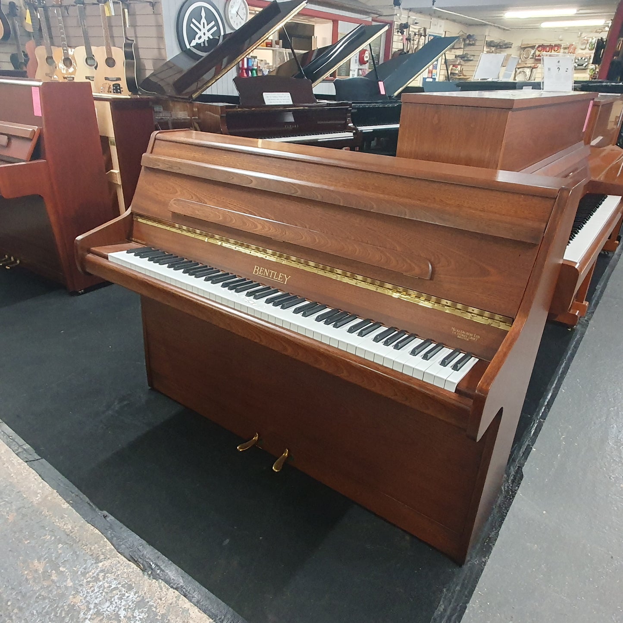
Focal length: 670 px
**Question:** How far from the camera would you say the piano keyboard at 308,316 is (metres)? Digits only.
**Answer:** 1.97

